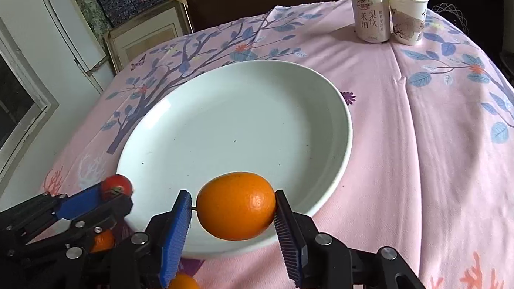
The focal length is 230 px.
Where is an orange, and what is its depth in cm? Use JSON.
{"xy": [235, 206], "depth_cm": 10.3}
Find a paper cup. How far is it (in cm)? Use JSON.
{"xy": [408, 17], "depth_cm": 22.7}
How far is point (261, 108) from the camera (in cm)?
27.1
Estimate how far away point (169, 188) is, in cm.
23.6
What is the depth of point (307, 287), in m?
0.061
